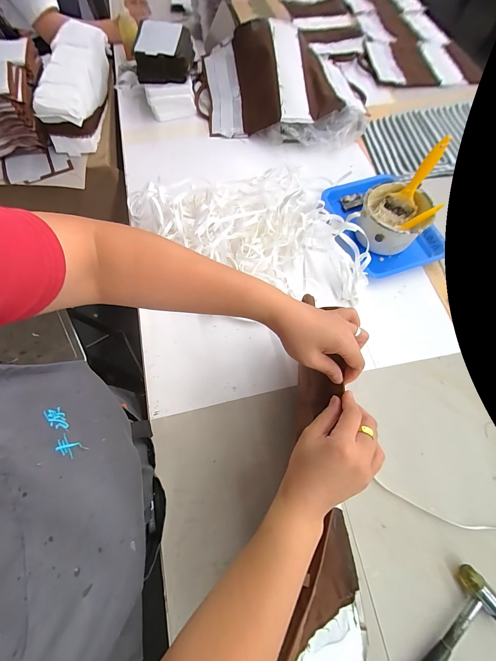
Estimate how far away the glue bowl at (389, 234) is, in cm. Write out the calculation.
Edges: (357, 219), (434, 219)
Actual size across the view ≈ 17.5 cm
Apparent size = 434 - 357 = 77 px
Focal length ≈ 260 px
Depth = focal length * actual size / apparent size = 260 * 17.5 / 77 = 59.1 cm
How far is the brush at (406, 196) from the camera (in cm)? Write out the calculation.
Edges: (450, 138), (384, 209)
Actual size across the view ≈ 20.7 cm
Apparent size = sqrt((450 - 384)^2 + (209 - 138)^2) = 97 px
Depth = focal length * actual size / apparent size = 260 * 20.7 / 97 = 55.5 cm
